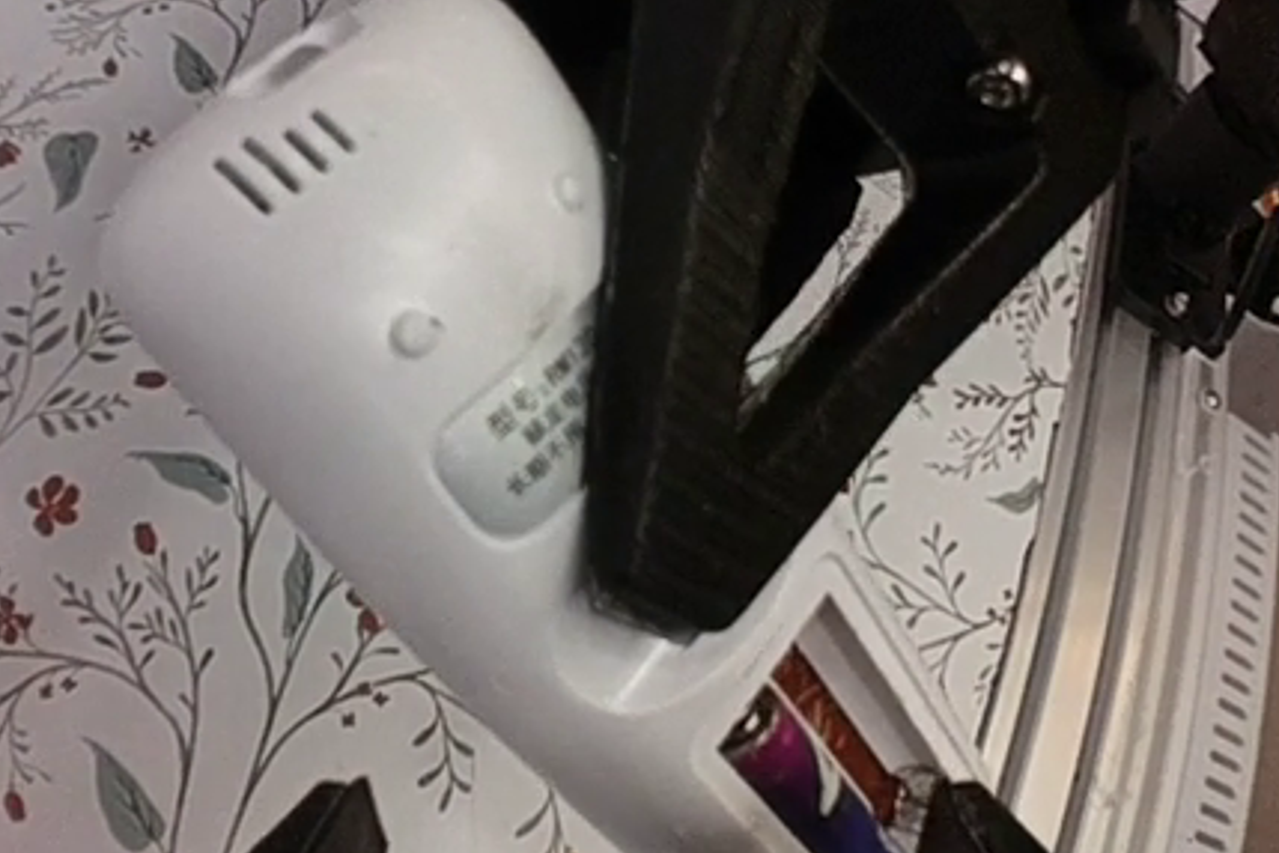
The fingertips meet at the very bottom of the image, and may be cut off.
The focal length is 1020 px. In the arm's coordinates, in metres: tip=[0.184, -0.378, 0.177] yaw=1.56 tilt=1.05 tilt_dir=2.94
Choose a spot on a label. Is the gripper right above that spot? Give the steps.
Label: at (514, 442)
Spot straight below the gripper: (645, 844)
Gap right in the image ≈ -0.021 m
Gap up in the image ≈ 0.028 m
Image right, in the arm's axes = (cos(yaw), sin(yaw)) = (cos(1.56), sin(1.56)) = (0.011, 1.000)
Image up, in the arm's axes = (-sin(yaw), cos(yaw)) = (-1.000, 0.011)
Move = gap right × image right + gap up × image up = -0.021 × (0.011, 1.000) + 0.028 × (-1.000, 0.011) = (-0.028, -0.021) m
New position = tip + move = (0.184, -0.378) + (-0.028, -0.021) = (0.156, -0.399) m
Distance to move = √((-0.028)² + (-0.021)²) = 0.035 m
Lined up (within 0.02 m)? 0.035 ≥ 0.02, so no
